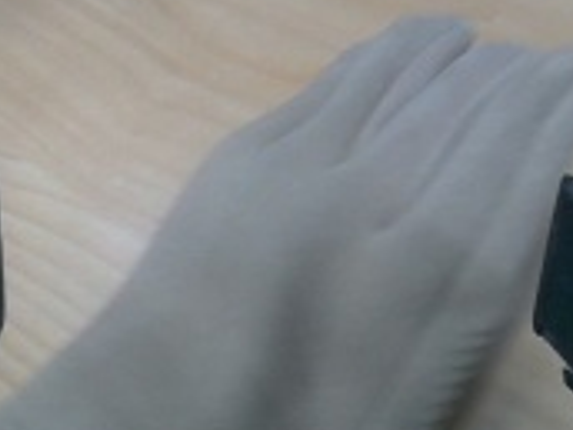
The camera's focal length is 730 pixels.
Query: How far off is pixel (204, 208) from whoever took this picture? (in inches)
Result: about 8.6 inches
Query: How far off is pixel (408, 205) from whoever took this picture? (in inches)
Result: about 8.5 inches
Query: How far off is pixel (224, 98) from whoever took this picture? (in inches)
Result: about 9.9 inches
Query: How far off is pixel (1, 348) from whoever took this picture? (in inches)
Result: about 7.4 inches
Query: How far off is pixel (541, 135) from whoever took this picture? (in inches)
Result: about 9.4 inches
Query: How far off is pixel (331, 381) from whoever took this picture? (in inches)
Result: about 7.2 inches
